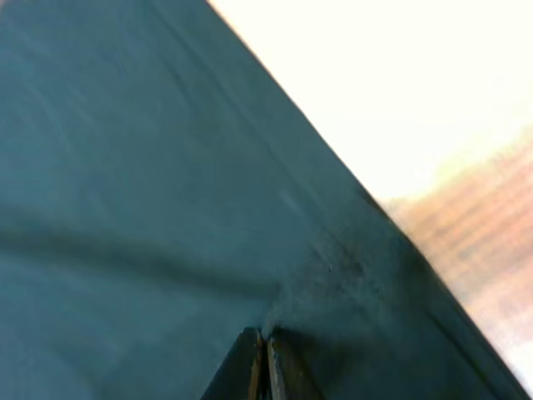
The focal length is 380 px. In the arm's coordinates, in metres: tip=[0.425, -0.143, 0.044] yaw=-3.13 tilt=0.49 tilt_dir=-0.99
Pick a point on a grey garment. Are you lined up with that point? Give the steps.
Grey garment: pixel (134, 215)
Going straight down, the gripper lands at: (300, 299)
Gap right in the picture ~ -0.075 m
Gap up in the picture ~ 0.031 m
Picture right, in the arm's axes = (cos(yaw), sin(yaw)) = (cos(-3.13), sin(-3.13)) = (-1.000, -0.012)
Picture up, in the arm's axes = (-sin(yaw), cos(yaw)) = (0.012, -1.000)
Move = gap right * picture right + gap up * picture up = -0.075 * (-1.000, -0.012) + 0.031 * (0.012, -1.000) = (0.075, -0.030) m
Goal = tip + move = (0.425, -0.143) + (0.075, -0.030) = (0.500, -0.173) m
Distance to move = sqrt(0.075**2 + (-0.030)**2) = 0.081 m
Lined up (within 0.02 m)? 0.081 >= 0.02, so no
